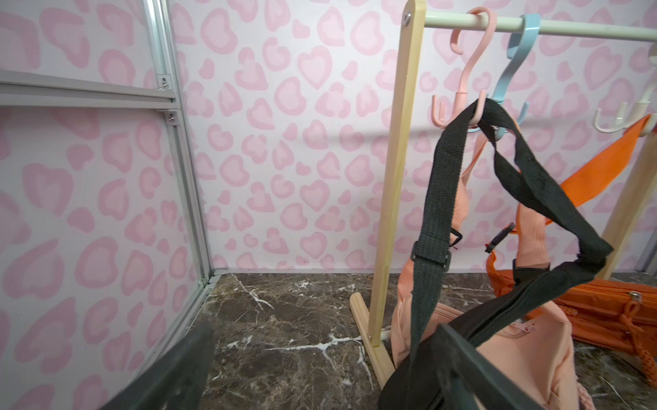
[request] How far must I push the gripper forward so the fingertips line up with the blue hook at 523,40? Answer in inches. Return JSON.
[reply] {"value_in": 9.3}
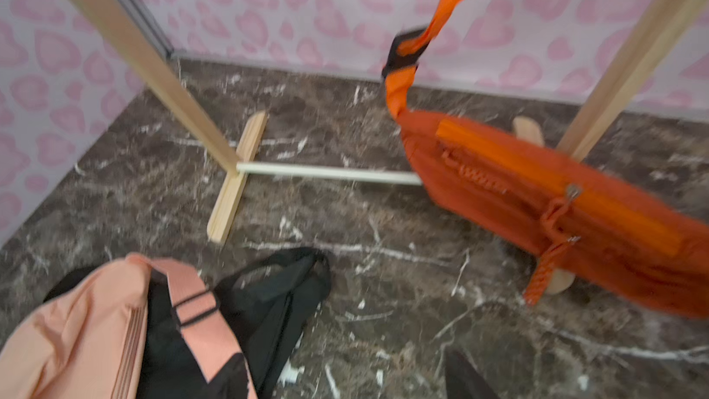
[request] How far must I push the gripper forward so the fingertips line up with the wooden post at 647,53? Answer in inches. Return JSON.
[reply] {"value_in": 5.9}
